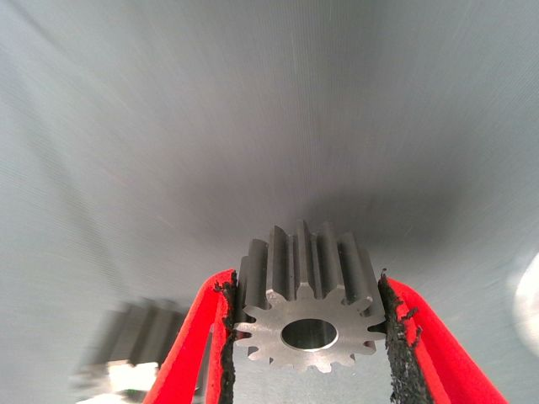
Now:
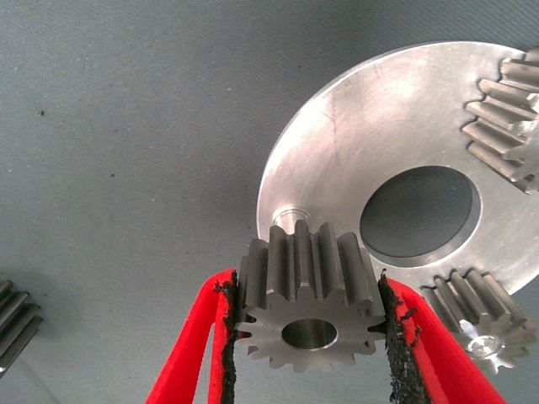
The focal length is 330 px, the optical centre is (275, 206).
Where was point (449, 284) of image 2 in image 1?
out of view
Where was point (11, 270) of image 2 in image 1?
hidden
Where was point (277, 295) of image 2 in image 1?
moved
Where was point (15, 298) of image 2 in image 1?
hidden
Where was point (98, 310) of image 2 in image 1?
hidden
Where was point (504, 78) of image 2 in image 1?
out of view
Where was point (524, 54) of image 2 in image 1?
out of view
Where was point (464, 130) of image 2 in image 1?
out of view
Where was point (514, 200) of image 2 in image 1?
out of view
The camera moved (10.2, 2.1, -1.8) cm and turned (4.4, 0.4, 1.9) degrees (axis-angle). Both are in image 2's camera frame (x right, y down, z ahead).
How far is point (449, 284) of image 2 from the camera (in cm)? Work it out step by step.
Match in image 1: out of view, so can't triangulate
Estimated depth ≈ 15.3 cm
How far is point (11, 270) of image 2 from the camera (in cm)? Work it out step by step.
Match in image 1: hidden, so can't triangulate
Estimated depth ≈ 16.3 cm
